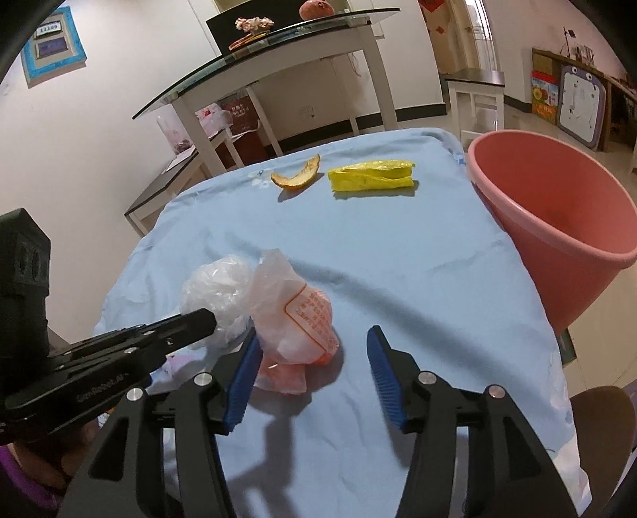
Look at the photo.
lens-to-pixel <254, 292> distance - 0.113 m
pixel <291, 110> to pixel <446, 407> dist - 1.974 m
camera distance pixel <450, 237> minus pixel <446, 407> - 0.113 m
